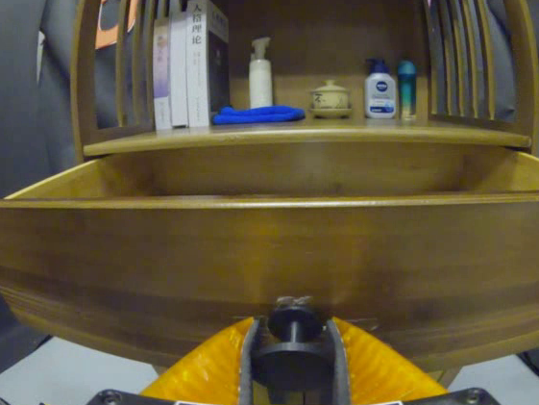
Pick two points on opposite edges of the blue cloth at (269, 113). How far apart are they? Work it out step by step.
Physical size ≈ 15.2 cm
Opposite edges: (213, 116), (304, 112)
Size in the image = sqrt((304 - 213)^2 + (116 - 112)^2) = 91 px
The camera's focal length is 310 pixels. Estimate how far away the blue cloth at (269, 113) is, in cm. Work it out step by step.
Depth = focal length * physical size / size in the image = 310 * 15.2 / 91 = 51.8 cm
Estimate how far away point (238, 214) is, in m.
0.13
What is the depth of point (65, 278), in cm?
14.5
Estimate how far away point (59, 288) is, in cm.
14.8
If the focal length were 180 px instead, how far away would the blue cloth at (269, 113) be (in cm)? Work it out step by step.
Depth = focal length * physical size / size in the image = 180 * 15.2 / 91 = 30.1 cm
